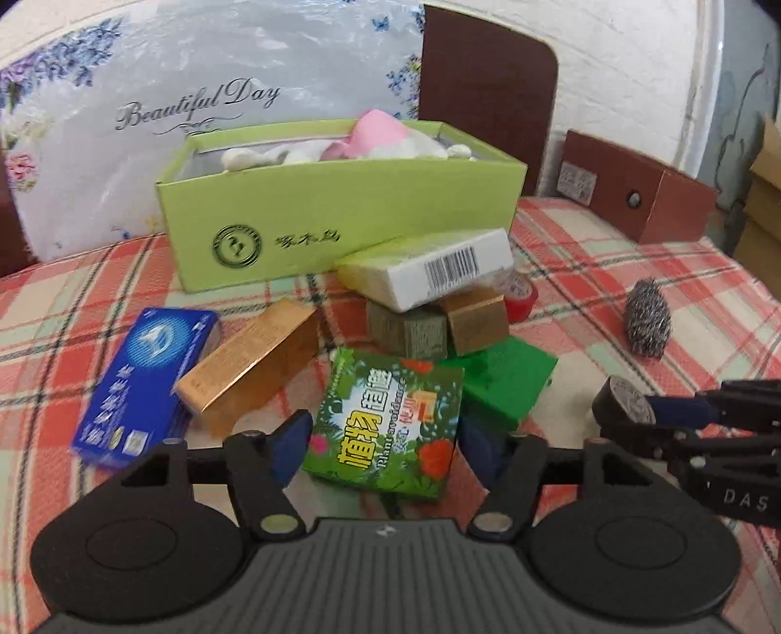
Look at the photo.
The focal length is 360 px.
To grasp the floral green box, the gripper must open about 5.6 cm.
From where the picture was taken, the white barcode carton is about 15.9 cm away.
